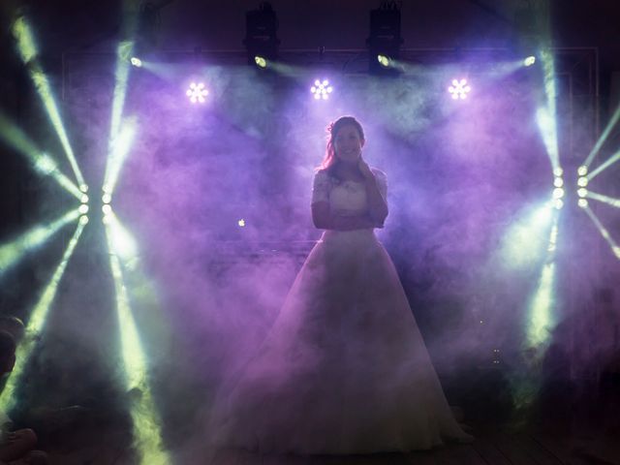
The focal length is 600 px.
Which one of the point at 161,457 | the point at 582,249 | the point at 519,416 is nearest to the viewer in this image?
the point at 161,457

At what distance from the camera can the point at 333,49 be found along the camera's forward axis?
215 inches

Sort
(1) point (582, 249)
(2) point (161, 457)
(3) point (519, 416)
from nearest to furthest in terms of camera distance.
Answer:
1. (2) point (161, 457)
2. (3) point (519, 416)
3. (1) point (582, 249)

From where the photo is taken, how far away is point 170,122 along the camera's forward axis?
5.56 meters

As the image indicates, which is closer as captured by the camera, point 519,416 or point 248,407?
point 248,407

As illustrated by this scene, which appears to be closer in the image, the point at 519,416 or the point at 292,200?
the point at 519,416

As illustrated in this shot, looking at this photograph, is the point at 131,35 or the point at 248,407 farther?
the point at 131,35

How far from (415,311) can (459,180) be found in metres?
1.29

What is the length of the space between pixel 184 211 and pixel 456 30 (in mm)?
3105

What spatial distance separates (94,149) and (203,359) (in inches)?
82.7

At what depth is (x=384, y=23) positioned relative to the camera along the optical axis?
5.08 meters

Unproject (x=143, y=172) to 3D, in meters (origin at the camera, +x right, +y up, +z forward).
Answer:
(-1.51, 0.54, 5.47)

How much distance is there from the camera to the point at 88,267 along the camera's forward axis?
5.23 m

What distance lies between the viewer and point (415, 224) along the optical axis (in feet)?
18.4

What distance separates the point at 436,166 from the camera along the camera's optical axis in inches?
222

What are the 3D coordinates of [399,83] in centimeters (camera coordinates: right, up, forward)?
(82, 136, 548)

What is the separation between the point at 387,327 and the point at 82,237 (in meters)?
3.11

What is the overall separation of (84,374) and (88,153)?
1931mm

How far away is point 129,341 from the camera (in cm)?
500

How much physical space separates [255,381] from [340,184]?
121 centimetres

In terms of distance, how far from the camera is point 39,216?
17.3 feet

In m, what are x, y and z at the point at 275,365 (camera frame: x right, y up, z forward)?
(-0.19, -0.74, 3.34)

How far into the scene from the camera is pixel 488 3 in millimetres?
5617
